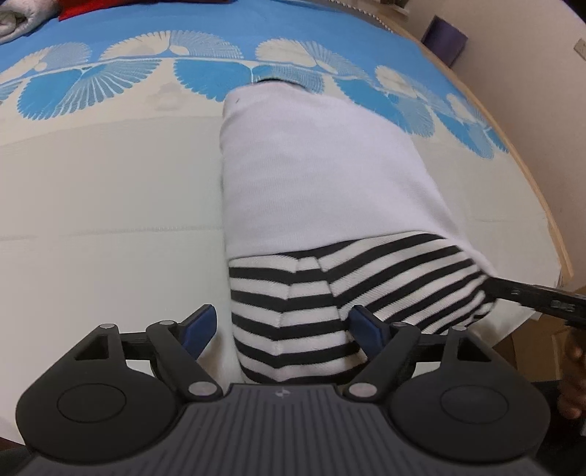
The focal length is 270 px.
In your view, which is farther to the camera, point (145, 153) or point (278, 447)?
point (145, 153)

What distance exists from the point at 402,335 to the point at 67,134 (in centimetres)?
39.4

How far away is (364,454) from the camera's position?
0.04 meters

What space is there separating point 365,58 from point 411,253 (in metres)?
0.67

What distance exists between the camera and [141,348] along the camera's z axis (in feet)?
0.28

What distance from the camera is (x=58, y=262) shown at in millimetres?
183

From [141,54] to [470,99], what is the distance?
1007 mm

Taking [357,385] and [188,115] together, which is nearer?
[357,385]

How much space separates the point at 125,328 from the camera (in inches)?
7.13

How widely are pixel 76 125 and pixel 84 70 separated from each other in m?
0.17

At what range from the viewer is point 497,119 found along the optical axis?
87.9 centimetres

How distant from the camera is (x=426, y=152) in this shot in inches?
17.19

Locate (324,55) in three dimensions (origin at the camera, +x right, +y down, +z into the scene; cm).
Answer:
(8.6, -43.9, 51.6)

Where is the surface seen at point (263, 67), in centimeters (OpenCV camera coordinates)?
(-4.4, -31.8, 41.6)

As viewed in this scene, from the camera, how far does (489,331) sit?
298mm

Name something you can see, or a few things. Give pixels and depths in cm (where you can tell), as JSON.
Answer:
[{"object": "blue-patterned cloth", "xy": [110, 164], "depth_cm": 24.1}, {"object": "striped garment", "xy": [293, 311]}]

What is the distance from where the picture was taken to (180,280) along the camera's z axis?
21.5 centimetres
